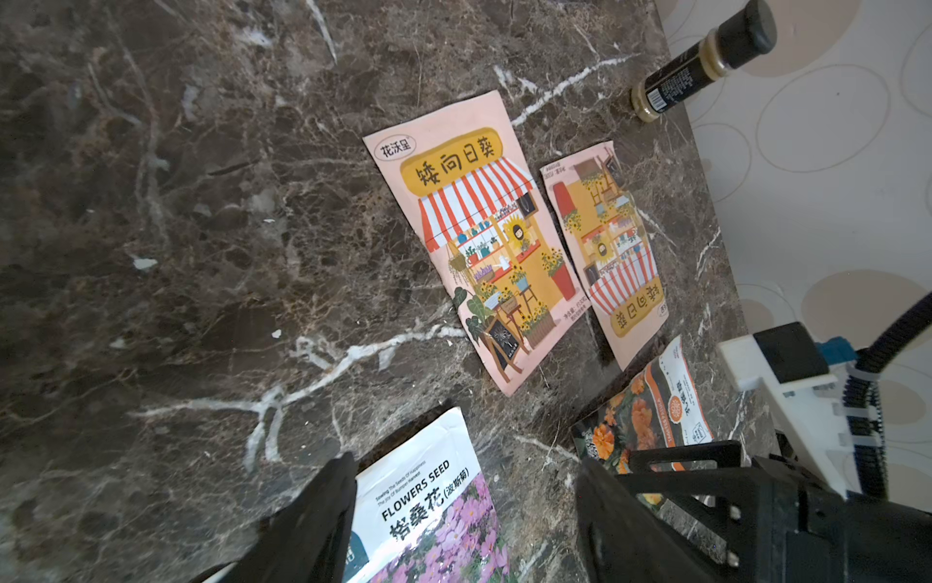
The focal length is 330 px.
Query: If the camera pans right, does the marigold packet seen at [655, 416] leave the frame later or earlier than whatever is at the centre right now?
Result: later
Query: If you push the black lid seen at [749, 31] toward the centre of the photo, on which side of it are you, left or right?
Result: right
